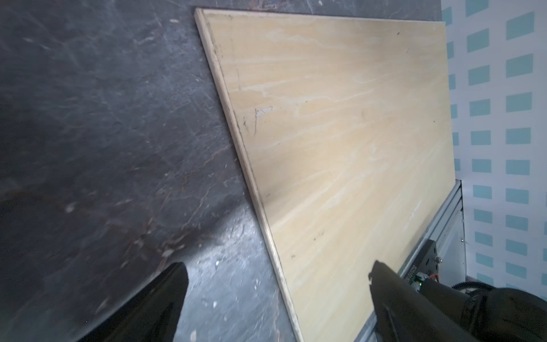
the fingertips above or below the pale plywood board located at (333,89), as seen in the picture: Below.
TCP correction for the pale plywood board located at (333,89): 0.050 metres to the right; 0.068 metres up.
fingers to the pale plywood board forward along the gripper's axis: 0.116 metres.
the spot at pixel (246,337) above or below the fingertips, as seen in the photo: Below.
